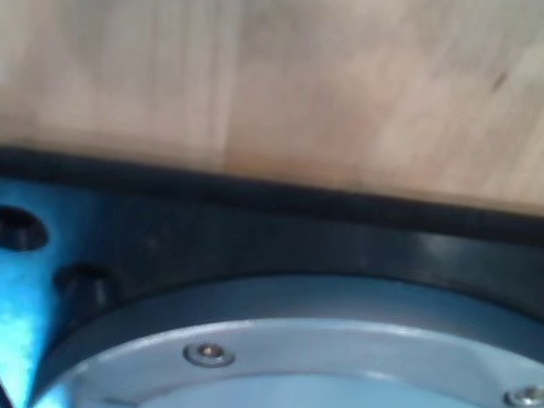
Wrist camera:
[request] Let me know the depth of the point at (14,138). Answer in a sentence.
[reply] The camera is 5.1 in from the point at (14,138).
[request] Can you tell if the point at (329,370) is more than 2 in away from the camera?
[reply] yep
[request] which one closer to camera, the point at (400,47) or the point at (309,407)? Answer in a sentence.
[reply] The point at (400,47) sits closer.
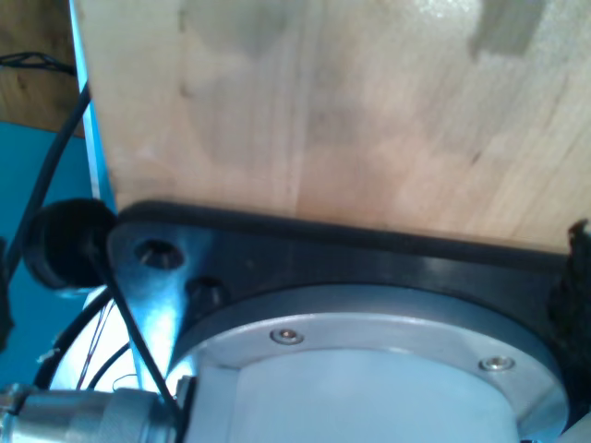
[request] Let me know the depth of the round grey metal plate at pixel (388,333). Answer in a sentence.
[reply] The camera is 5.4 in from the round grey metal plate at pixel (388,333).
[request] Can you tell if the point at (158,330) is more than 10 in away from the camera?
[reply] nope
[request] which one closer to camera, the point at (59,104) or the point at (112,81)? Answer in a sentence.
[reply] The point at (112,81) sits closer.
